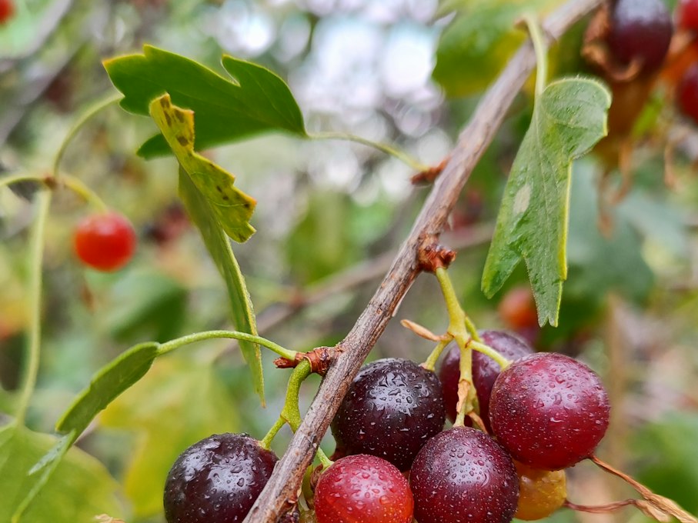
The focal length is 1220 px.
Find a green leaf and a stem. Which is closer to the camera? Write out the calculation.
Green leaf: at (545, 190), depth ≈ 9.7 cm
Stem: at (34, 302), depth ≈ 12.3 cm
Depths: 9.7 < 12.3
Answer: green leaf
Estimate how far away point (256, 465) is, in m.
0.095
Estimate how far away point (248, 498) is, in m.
0.093
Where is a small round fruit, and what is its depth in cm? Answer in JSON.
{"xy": [215, 491], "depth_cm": 9.2}
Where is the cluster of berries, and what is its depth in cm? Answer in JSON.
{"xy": [405, 471], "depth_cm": 9.9}
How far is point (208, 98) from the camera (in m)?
0.107
